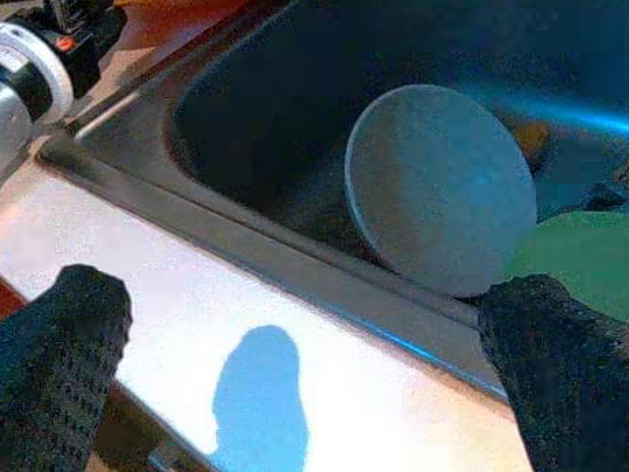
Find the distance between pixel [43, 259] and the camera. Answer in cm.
25
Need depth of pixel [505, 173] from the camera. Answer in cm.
41
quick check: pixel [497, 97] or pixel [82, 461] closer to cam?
pixel [82, 461]
